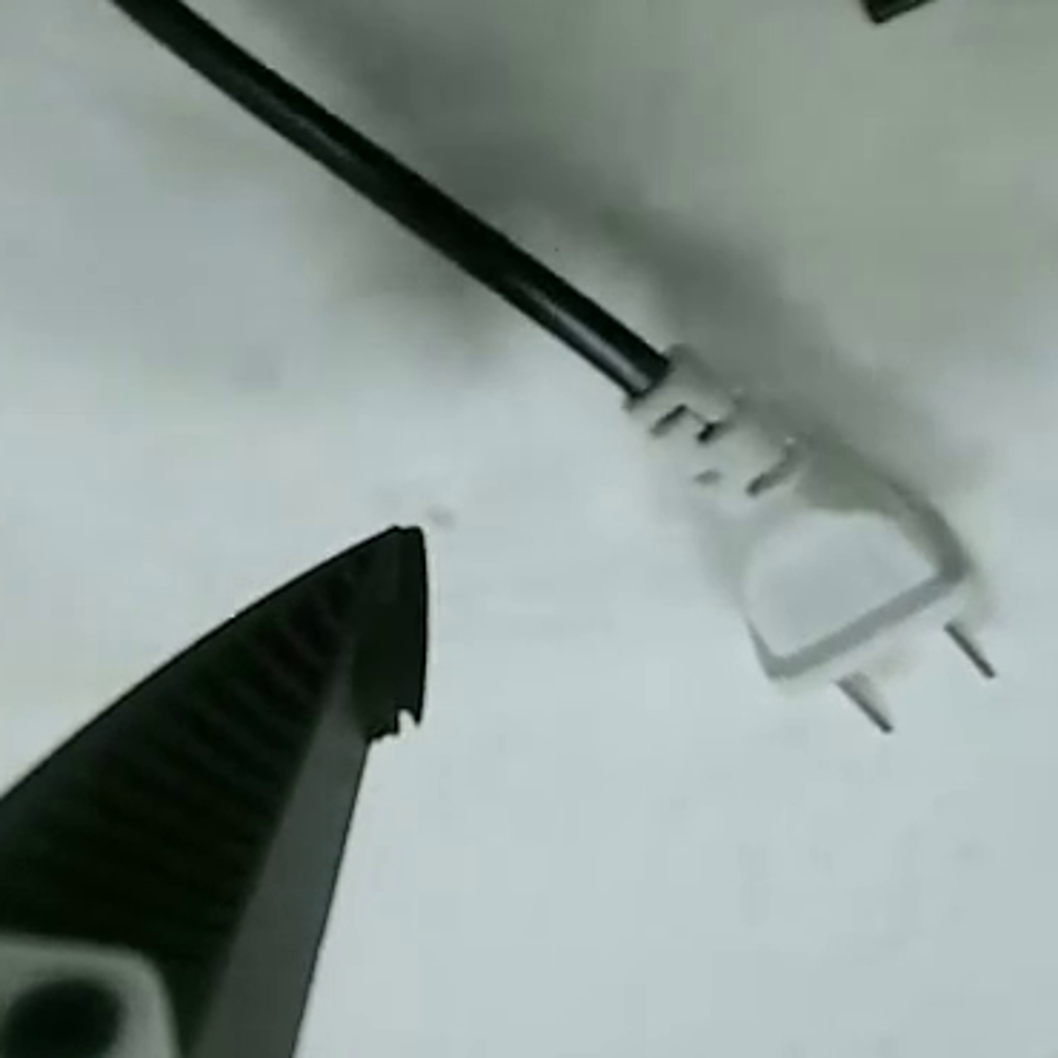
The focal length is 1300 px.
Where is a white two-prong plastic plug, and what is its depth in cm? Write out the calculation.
Location: (847, 573)
Edge pixels: (727, 568), (892, 482)
Size in pixels = √((892 - 727)² + (568 - 482)²) = 186 px
Real size ≈ 2.1 cm
Depth = focal length × real size / size in pixels = 1300 × 2.1 / 186 = 14.7 cm
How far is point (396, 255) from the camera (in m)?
0.135
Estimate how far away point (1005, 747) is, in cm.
16.2
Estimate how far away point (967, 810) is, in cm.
16.7
